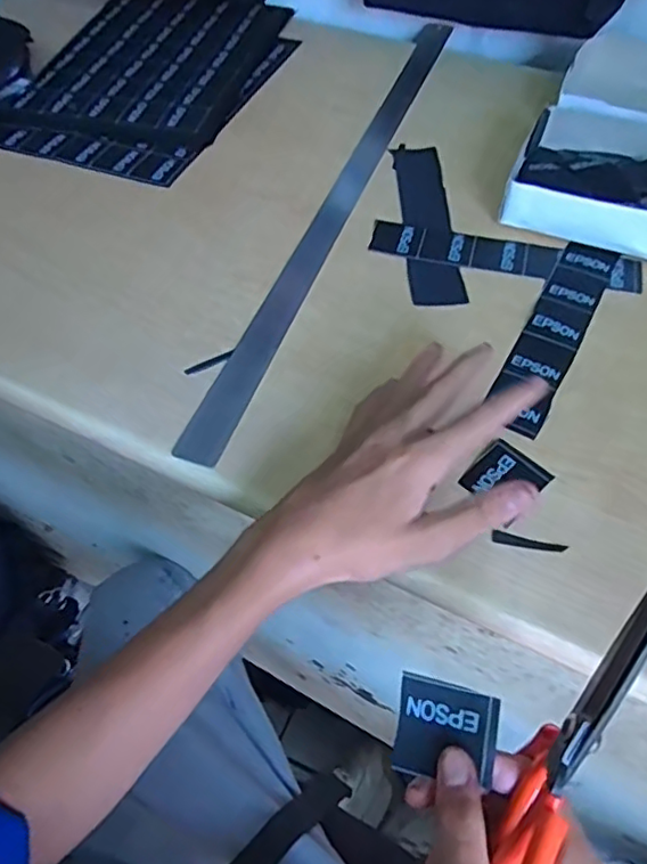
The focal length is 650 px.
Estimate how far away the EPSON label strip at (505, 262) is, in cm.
49.8
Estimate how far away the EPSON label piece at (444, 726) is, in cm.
28.6
